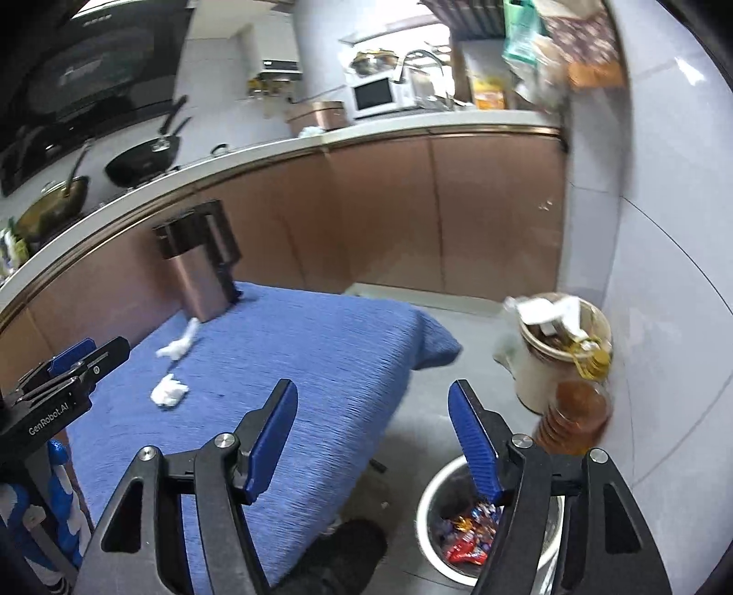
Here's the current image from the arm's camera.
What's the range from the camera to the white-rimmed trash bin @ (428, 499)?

36.2 centimeters

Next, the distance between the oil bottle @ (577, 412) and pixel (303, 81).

208.0 centimeters

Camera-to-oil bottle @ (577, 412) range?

46.0 centimeters

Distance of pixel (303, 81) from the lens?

131.3 centimeters

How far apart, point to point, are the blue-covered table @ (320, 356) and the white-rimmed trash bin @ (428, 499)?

27.9 centimeters

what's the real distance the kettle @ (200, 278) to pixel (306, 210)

60.3 centimeters

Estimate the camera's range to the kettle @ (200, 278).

50.7 centimeters

